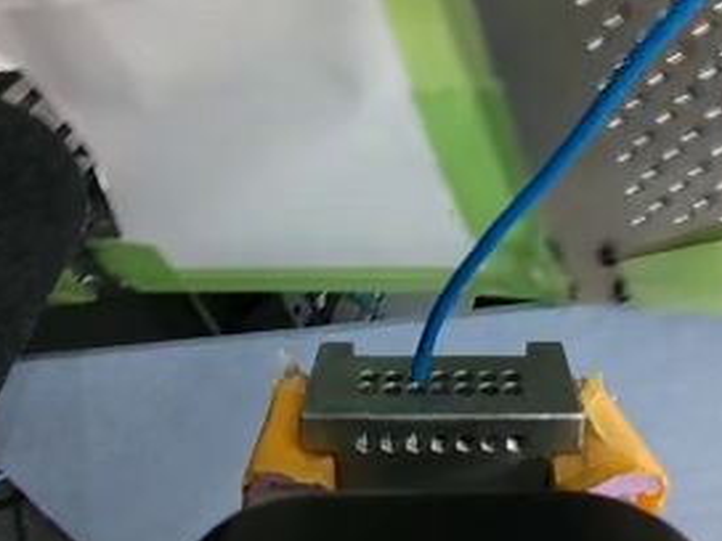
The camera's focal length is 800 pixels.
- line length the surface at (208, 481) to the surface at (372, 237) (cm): 27.5
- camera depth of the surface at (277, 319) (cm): 95.2
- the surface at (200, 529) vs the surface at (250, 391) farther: surface at (200, 529)
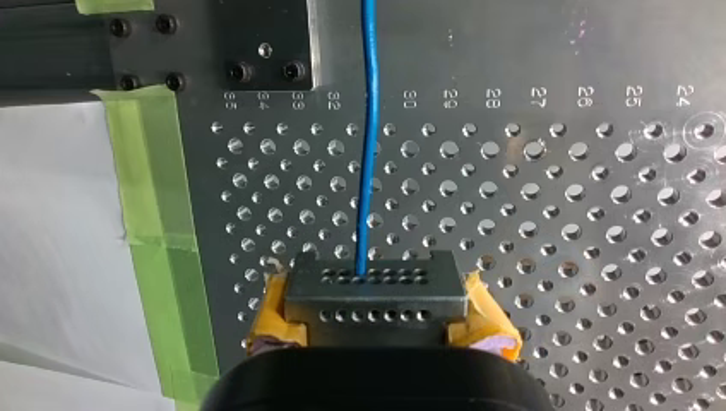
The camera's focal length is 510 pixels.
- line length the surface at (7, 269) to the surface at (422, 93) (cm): 33.4
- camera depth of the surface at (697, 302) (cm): 24.9
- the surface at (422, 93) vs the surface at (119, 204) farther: surface at (119, 204)
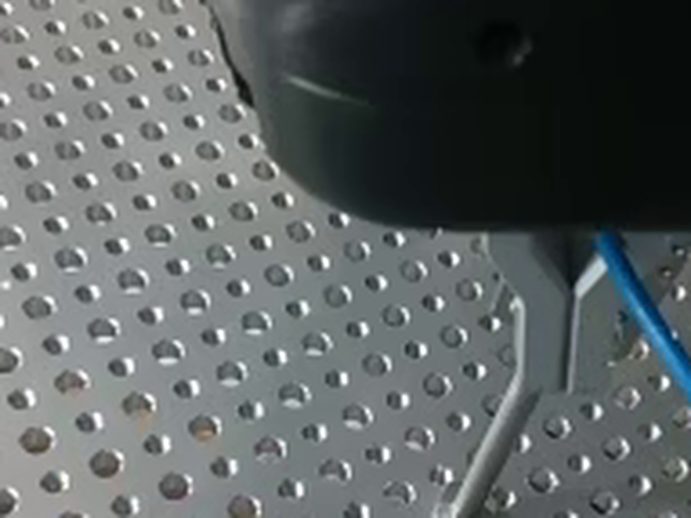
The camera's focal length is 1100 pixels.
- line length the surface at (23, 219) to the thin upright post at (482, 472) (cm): 17.0
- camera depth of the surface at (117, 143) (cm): 39.1
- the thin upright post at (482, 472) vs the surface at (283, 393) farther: surface at (283, 393)
